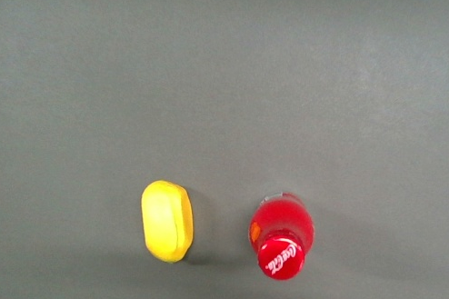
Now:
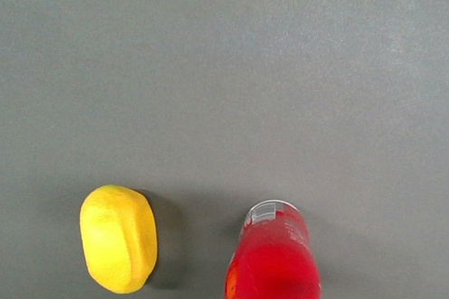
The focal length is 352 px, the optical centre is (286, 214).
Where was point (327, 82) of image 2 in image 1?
[316, 103]
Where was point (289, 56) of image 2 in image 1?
[288, 86]
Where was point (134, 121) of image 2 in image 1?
[178, 136]
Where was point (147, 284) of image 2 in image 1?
[186, 258]
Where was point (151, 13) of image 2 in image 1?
[191, 61]
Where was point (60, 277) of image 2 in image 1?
[118, 256]
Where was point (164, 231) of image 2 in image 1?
[198, 217]
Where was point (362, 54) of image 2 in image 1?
[340, 83]
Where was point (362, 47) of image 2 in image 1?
[339, 78]
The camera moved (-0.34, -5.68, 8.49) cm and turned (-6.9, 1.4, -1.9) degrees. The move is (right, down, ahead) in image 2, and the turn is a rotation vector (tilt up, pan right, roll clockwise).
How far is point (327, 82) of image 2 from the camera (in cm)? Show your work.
Match in image 1: (316, 103)
Lens distortion: small
Without the rotation = (316, 103) rotated by (6.9, -1.4, 1.9) degrees = (313, 56)
Disparity in y = 56 - 82 = -26 px
Pixels from centre = 56 - 214 = -158 px
Depth = (focal length * move down - pixels from centre * move ahead) / disparity = (352 * (-5.68) - (-158) * 8.49) / (-26) = (-1999.36 - (-1341.42)) / (-26) = -657.94 / (-26) = 25.3 cm
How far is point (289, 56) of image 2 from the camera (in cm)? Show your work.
Match in image 1: (288, 86)
Lens distortion: small
Without the rotation = (288, 86) rotated by (6.9, -1.4, 1.9) degrees = (284, 36)
Disparity in y = 36 - 56 = -20 px
Pixels from centre = 36 - 214 = -178 px
Depth = (focal length * move down - pixels from centre * move ahead) / disparity = (352 * (-5.68) - (-178) * 8.49) / (-20) = (-1999.36 - (-1511.22)) / (-20) = -488.14 / (-20) = 24.4 cm
